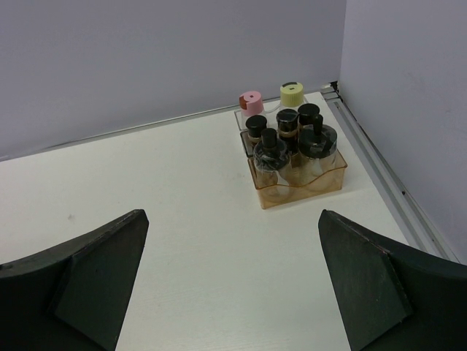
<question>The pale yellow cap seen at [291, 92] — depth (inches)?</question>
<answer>22.4 in</answer>
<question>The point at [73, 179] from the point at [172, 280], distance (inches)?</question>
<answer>15.6 in</answer>
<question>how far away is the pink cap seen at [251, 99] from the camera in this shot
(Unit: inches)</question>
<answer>22.8 in</answer>
